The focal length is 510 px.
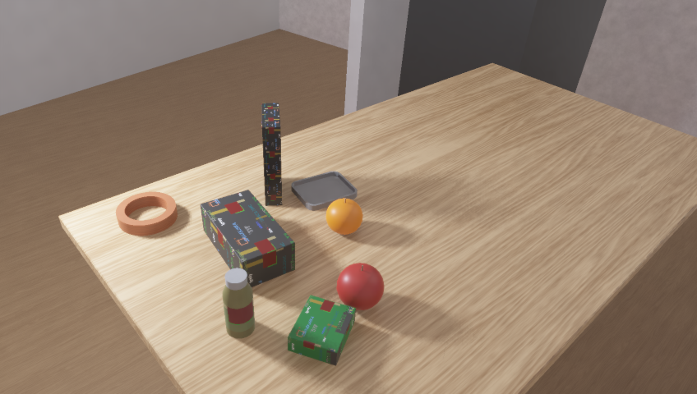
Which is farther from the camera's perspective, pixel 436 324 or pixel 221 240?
pixel 221 240

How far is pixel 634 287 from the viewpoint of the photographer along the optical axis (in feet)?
7.438

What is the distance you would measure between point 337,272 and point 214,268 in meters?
0.210

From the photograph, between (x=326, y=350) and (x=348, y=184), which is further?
(x=348, y=184)

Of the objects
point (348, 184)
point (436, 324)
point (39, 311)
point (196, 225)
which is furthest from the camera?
point (39, 311)

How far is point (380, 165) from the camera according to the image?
117.1 cm

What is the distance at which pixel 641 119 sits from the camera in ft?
4.806

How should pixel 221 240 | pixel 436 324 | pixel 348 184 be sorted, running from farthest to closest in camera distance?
pixel 348 184 > pixel 221 240 > pixel 436 324

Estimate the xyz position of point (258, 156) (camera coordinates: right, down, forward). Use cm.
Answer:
(-20.8, -9.4, 117.1)

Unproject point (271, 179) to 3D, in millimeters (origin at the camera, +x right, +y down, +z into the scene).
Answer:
(-149, -34, 982)

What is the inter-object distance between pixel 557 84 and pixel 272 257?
1.841m

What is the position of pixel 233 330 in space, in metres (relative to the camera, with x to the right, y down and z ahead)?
(-0.168, 0.194, 0.739)

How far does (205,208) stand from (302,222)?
0.614 ft

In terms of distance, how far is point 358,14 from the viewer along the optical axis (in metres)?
2.608

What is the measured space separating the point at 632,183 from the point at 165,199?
1.028 metres

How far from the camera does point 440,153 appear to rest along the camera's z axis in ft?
4.052

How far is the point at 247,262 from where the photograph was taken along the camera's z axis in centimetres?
79.8

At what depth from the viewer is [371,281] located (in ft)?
2.534

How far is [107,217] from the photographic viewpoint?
0.957 m

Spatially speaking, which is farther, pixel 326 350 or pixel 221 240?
pixel 221 240

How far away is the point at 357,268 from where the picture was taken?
2.584ft

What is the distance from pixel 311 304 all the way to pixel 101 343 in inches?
56.11

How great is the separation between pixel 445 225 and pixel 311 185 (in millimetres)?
292
